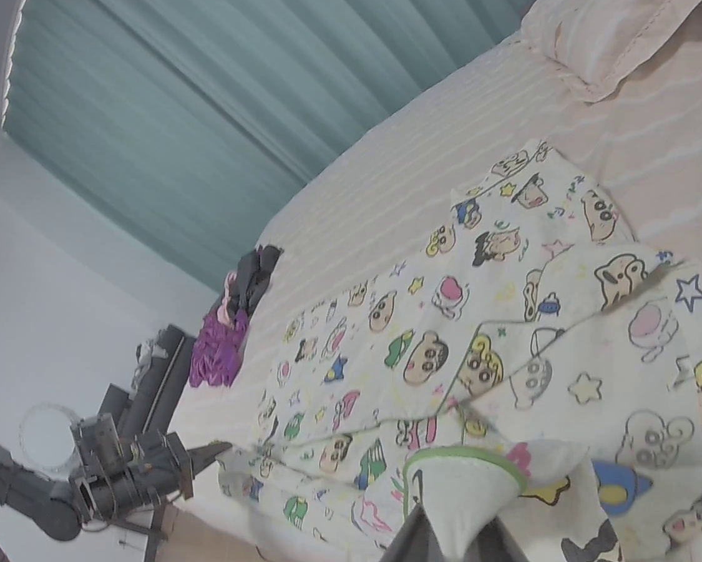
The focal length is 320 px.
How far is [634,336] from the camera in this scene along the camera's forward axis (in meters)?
0.16

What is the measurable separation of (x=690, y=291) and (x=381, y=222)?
0.51 m

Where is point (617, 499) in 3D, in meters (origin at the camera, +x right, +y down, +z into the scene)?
(0.131, 0.110, 0.102)

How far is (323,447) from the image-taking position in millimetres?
342

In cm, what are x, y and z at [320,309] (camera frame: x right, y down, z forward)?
(-5.3, 4.8, 56.3)

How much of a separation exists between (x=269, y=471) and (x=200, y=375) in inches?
28.04

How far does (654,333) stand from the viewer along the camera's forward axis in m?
0.15

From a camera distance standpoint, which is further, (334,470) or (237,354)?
(237,354)

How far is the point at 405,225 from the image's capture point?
20.61 inches

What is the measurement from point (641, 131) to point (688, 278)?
227 mm

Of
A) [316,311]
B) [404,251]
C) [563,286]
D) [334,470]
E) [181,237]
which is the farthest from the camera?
[181,237]

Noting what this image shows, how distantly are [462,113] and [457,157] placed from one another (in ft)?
0.76

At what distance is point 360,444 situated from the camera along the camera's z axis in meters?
0.30

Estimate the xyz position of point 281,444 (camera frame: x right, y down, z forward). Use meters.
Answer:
(-0.104, 0.217, 0.414)

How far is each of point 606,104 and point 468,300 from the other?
347 millimetres

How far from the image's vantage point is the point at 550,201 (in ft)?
0.91

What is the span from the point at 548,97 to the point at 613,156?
244mm

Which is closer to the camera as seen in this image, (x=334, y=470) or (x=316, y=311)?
(x=334, y=470)

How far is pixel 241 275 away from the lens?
3.488 ft

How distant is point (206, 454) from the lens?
42.4cm

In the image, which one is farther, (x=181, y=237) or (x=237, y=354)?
(x=181, y=237)

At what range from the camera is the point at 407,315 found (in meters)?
0.37

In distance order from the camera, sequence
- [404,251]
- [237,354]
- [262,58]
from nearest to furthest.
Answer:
1. [404,251]
2. [237,354]
3. [262,58]
